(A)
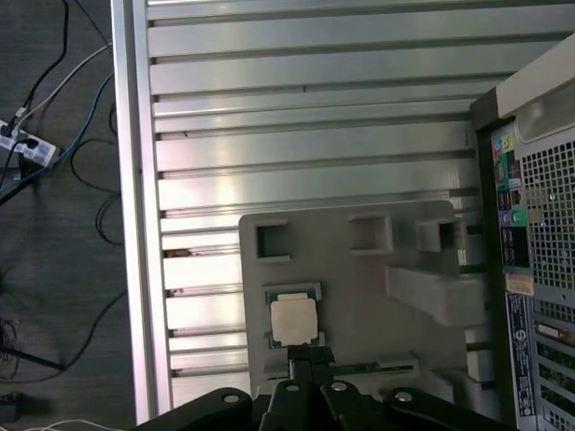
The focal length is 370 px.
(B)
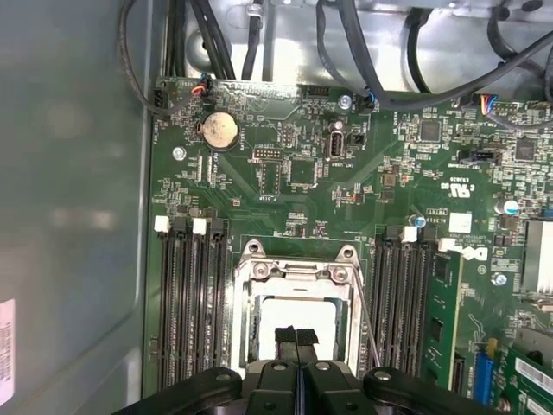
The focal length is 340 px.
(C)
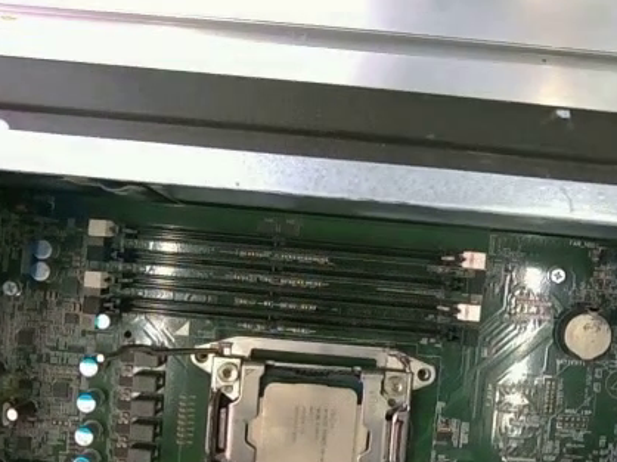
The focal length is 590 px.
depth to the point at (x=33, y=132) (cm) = 10
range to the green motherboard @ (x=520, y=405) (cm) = 25
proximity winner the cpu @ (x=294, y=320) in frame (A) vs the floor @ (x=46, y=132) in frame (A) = cpu
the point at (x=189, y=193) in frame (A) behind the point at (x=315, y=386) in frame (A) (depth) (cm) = 25
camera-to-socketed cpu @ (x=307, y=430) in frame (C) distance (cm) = 24
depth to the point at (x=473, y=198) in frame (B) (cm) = 21
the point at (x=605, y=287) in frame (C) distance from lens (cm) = 25
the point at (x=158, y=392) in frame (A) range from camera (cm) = 36
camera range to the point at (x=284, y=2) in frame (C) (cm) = 28
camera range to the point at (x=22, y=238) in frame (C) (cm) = 25
